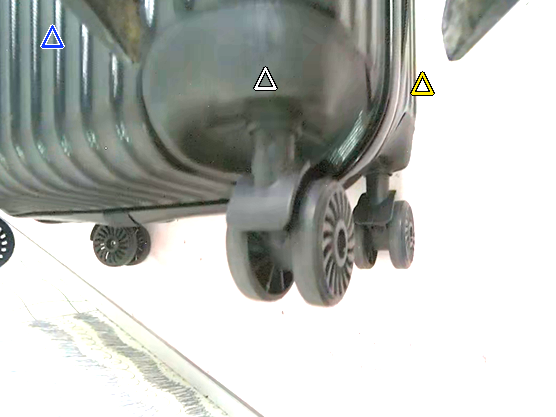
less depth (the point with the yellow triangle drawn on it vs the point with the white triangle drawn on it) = point with the white triangle drawn on it
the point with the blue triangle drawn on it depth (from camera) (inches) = 7.5
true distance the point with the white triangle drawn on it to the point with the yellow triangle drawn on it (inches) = 9.0
